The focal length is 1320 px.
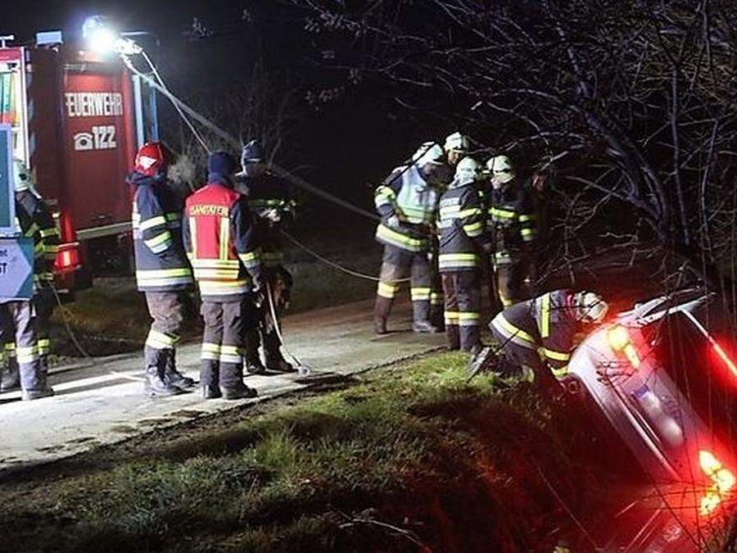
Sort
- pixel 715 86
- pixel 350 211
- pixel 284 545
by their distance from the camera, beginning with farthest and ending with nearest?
pixel 350 211, pixel 284 545, pixel 715 86

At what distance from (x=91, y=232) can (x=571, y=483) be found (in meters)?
6.58

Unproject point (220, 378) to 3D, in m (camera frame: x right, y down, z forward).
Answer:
(-1.10, 0.76, 9.90)

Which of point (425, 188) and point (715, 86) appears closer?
point (715, 86)

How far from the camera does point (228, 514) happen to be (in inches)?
278

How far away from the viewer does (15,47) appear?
1277 cm

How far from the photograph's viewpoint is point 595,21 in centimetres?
557

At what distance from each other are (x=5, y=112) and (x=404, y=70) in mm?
6231

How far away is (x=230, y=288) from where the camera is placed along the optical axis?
9770 millimetres

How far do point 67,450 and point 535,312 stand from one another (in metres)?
3.30

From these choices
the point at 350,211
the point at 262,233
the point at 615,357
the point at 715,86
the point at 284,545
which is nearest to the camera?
the point at 715,86

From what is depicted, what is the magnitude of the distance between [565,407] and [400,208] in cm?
342

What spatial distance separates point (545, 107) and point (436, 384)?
4305mm

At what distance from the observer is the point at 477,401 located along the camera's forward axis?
31.4ft

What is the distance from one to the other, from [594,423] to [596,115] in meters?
4.29

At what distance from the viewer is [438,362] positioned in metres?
11.1

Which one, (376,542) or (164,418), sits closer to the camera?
(376,542)

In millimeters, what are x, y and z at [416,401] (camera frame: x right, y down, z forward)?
(343, 891, 9471)

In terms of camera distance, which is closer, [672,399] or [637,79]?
[637,79]

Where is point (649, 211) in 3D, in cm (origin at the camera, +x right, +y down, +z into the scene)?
(117, -27, 546)

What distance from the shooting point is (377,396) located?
9751 millimetres

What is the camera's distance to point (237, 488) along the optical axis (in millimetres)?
7418

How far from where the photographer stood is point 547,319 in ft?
30.3
